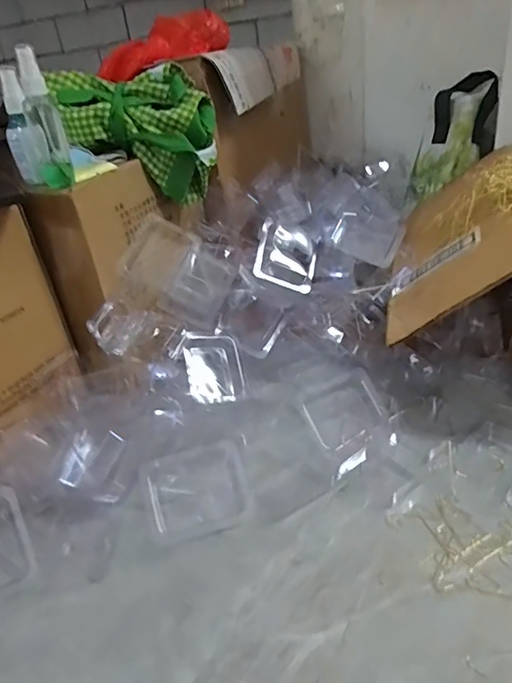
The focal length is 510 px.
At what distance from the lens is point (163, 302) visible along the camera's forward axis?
63.7cm

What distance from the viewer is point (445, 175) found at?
0.826 meters

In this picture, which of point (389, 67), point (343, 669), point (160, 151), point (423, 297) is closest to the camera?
point (343, 669)

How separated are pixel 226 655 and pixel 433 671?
14.6 centimetres

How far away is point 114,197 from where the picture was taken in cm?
61.9

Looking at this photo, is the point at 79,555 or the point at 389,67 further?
the point at 389,67

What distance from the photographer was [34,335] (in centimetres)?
60.4

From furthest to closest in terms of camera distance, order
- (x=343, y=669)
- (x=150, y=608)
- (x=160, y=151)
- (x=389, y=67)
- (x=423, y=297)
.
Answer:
(x=389, y=67), (x=160, y=151), (x=423, y=297), (x=150, y=608), (x=343, y=669)

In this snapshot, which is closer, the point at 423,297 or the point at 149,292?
the point at 423,297

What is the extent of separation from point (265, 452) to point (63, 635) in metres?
0.240

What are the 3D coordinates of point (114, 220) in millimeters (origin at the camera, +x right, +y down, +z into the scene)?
(-172, -147, 624)

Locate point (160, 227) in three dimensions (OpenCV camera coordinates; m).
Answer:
(-0.132, -0.159, 0.711)

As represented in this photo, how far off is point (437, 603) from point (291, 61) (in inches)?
34.02

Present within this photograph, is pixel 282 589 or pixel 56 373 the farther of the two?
pixel 56 373

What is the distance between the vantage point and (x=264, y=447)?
0.543m

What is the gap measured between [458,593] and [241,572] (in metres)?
0.173

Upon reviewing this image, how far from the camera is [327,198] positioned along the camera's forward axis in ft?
2.347

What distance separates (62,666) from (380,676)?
0.235m

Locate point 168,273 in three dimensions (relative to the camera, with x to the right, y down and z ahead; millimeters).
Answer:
(-126, -98, 732)

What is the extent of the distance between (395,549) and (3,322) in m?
0.470

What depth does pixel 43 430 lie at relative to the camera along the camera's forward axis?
1.818ft

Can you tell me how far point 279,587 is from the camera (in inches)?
16.51

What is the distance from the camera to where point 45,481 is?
0.516 m
